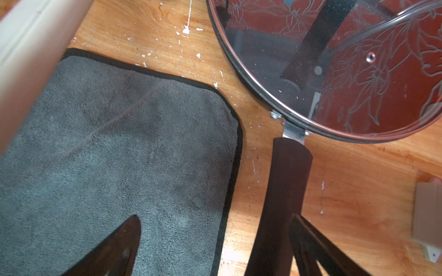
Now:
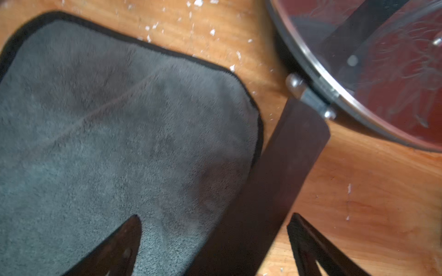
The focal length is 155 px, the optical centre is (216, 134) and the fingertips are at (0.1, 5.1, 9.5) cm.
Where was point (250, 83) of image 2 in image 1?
[232, 97]
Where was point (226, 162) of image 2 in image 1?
[210, 165]
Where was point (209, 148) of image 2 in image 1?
[196, 154]
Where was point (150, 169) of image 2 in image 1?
[147, 173]
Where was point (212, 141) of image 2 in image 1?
[198, 148]
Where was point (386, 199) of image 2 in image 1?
[358, 194]
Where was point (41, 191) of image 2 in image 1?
[59, 193]
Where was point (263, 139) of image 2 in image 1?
[242, 144]
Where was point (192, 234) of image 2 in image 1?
[183, 227]
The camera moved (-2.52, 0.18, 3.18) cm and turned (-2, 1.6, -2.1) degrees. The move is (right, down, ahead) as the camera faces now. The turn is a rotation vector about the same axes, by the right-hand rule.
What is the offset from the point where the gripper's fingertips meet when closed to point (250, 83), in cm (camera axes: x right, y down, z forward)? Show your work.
Match in image 1: (232, 97)
Lens distortion: small
Without the rotation = (232, 97) rotated by (2, -1.6, 2.1) degrees = (229, 92)
Shift in x = 229 - 250 = -21 px
Pixels from centre = 229 - 216 = 13 px
Depth = (focal length * move right - pixels from centre * move ahead) / shift = (155 * (-2.52) - 13 * 3.18) / (-21) = (-390.6 - 41.34) / (-21) = -431.94 / (-21) = 20.6 cm
Right of the camera: about 4.6 cm
Down from the camera: about -6.3 cm
Offset = (right, down, depth) - fingertips = (4.6, -6.3, 20.6) - (0.1, 5.1, 9.5) = (4.5, -11.4, 11.1) cm
Between the fingers? no
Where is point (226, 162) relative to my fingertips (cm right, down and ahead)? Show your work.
Match in image 1: (210, 165)
Lens distortion: small
Without the rotation = (210, 165) rotated by (2, -1.6, 2.1) degrees = (205, 159)
Shift in x = 205 - 226 = -21 px
Pixels from centre = 205 - 216 = -11 px
Depth = (focal length * move right - pixels from centre * move ahead) / shift = (155 * (-2.52) - (-11) * 3.18) / (-21) = (-390.6 - (-34.98)) / (-21) = -355.62 / (-21) = 16.9 cm
Right of the camera: about 1.1 cm
Down from the camera: about 2.9 cm
Offset = (right, down, depth) - fingertips = (1.1, 2.9, 16.9) - (0.1, 5.1, 9.5) = (1.0, -2.2, 7.4) cm
Between the fingers? no
